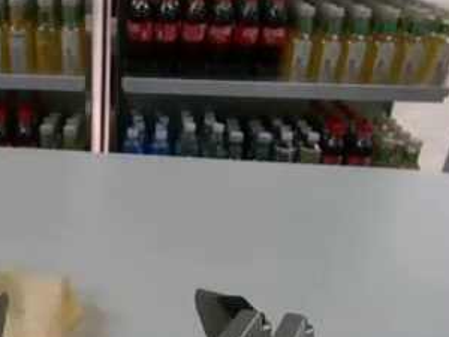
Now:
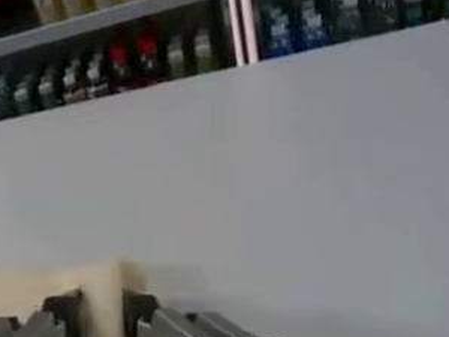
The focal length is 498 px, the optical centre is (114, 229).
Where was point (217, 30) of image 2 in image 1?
[83, 118]
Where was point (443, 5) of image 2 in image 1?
[256, 150]
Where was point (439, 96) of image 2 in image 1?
[89, 198]
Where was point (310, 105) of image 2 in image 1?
[22, 184]
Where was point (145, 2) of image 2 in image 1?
[29, 78]
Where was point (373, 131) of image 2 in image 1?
[36, 208]
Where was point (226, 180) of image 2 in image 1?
out of view
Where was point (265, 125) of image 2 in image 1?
out of view
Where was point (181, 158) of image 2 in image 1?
out of view
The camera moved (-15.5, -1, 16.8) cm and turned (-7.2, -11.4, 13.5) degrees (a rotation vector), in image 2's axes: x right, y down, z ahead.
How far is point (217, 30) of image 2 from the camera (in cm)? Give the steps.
Match in image 1: (83, 118)
Lens distortion: small
Corrected for the turn = (83, 118) rotated by (7.2, 11.4, -13.5) degrees = (149, 49)
Parallax in x = 149 - 217 = -68 px
Pixels from centre = 149 - 114 = 35 px
Depth = (focal length * move right - pixels from centre * move ahead) / parallax = (498 * (-15.5) - 35 * 16.8) / (-68) = (-7719 - 588) / (-68) = -8307 / (-68) = 122.2 cm
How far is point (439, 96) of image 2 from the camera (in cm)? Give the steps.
Match in image 1: (89, 198)
Lens distortion: small
Corrected for the turn = (89, 198) rotated by (7.2, 11.4, -13.5) degrees = (174, 129)
Parallax in x = 174 - 439 = -265 px
Pixels from centre = 174 - 114 = 60 px
Depth = (focal length * move right - pixels from centre * move ahead) / parallax = (498 * (-15.5) - 60 * 16.8) / (-265) = (-7719 - 1008) / (-265) = -8727 / (-265) = 32.9 cm
